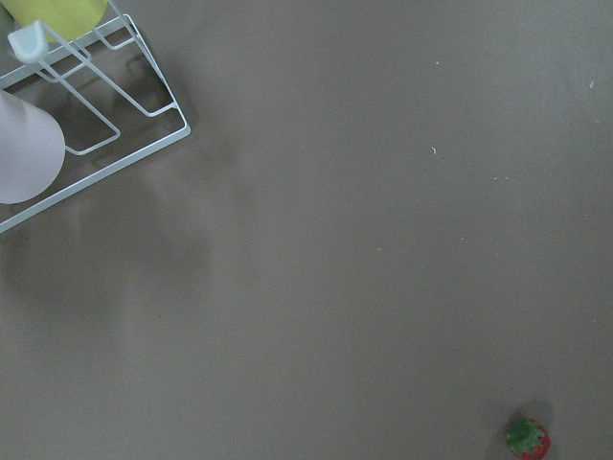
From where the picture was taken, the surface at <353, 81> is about 0.42 m away.
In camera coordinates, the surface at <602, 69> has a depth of 0.42 m.
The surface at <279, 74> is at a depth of 0.43 m.
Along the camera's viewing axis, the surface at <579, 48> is 0.43 m out.
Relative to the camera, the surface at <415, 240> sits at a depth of 0.40 m.
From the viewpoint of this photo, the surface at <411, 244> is 0.40 m away.
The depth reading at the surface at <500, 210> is 0.40 m.
